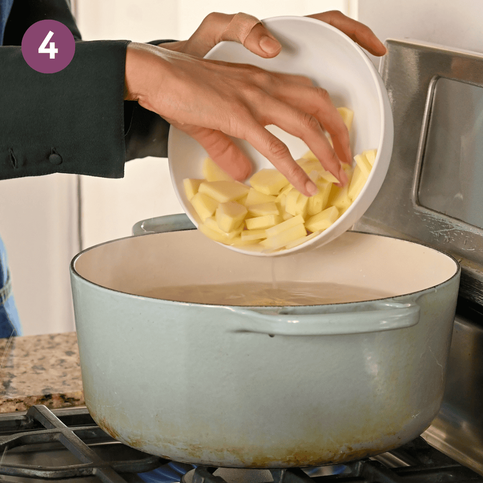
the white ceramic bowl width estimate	6.7 inches.
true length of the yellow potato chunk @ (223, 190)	1.6 inches.
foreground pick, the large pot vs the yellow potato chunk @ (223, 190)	The large pot.
